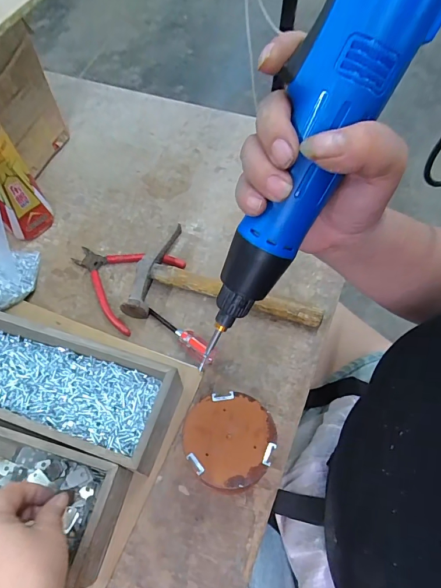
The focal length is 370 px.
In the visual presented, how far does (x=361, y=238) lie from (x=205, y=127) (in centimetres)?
49.0

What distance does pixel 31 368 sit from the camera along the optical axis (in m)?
0.391

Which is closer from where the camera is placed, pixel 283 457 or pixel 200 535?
pixel 200 535

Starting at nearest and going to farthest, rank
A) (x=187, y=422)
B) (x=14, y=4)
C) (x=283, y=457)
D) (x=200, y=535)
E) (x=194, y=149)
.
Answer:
(x=187, y=422) < (x=200, y=535) < (x=283, y=457) < (x=14, y=4) < (x=194, y=149)

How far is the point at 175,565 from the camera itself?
12.67 inches

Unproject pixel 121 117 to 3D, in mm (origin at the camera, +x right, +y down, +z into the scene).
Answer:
(-173, -292, 676)

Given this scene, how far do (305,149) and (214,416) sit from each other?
0.212 meters

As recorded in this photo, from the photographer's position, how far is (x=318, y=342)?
44.9 cm

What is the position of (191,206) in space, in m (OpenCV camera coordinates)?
(-0.046, -0.121, 0.564)

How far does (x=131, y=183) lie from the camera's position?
59.2 cm

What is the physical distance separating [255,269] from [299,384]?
0.237m

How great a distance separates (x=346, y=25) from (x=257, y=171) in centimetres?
6.7

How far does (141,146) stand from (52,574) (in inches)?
23.32

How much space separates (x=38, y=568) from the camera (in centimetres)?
19.9

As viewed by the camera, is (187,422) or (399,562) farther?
(187,422)

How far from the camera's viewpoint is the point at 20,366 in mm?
391

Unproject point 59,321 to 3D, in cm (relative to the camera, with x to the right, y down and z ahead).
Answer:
(-20.2, 3.7, 45.1)

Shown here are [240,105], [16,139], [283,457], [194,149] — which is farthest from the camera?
[240,105]

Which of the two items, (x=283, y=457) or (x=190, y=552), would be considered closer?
(x=190, y=552)

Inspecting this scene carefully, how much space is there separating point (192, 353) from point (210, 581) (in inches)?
8.96

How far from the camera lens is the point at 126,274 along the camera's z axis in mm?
506

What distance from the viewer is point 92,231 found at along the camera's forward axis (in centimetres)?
54.3

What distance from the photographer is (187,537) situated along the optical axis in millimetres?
335
